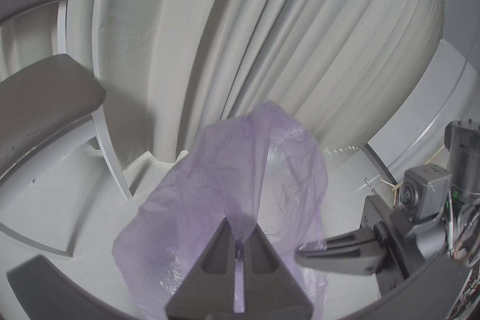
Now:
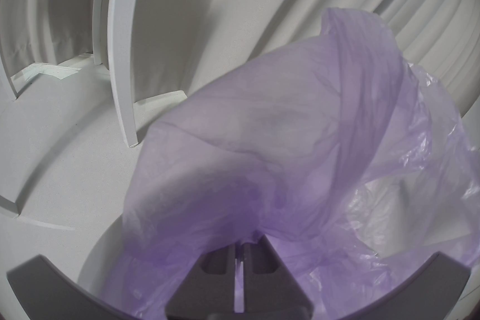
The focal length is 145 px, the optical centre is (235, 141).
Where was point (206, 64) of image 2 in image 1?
[157, 139]
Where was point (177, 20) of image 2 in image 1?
[131, 123]
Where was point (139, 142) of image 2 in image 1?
[133, 195]
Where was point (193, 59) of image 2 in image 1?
[149, 136]
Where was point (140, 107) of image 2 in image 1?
[126, 171]
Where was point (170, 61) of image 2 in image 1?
[135, 142]
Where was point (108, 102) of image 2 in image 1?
[105, 173]
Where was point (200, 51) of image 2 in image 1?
[151, 132]
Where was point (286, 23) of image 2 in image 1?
[196, 103]
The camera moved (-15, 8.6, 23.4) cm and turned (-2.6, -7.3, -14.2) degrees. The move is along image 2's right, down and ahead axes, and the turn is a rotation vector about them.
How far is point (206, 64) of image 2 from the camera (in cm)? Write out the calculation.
In image 1: (157, 139)
Lens distortion: too large to triangulate
Depth ~ 31.9 cm
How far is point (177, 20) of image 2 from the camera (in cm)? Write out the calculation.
In image 1: (131, 123)
Lens distortion: too large to triangulate
Depth ~ 22.9 cm
